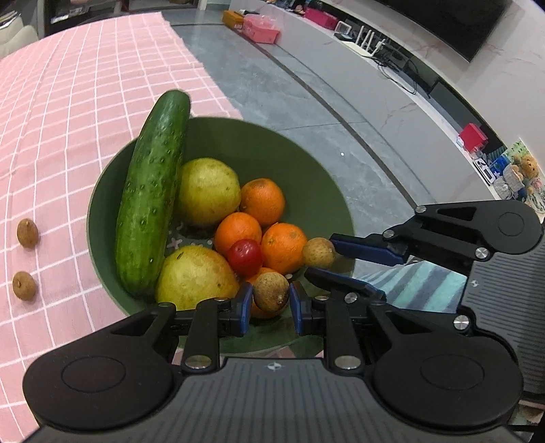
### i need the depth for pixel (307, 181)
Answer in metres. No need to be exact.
0.23 m

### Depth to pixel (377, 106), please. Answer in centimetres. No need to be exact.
121 cm

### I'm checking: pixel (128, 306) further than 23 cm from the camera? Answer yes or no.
No

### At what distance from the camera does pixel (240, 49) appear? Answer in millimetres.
1380 mm

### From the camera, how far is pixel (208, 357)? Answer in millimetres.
62 mm

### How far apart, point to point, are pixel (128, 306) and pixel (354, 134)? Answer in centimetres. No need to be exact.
127 cm

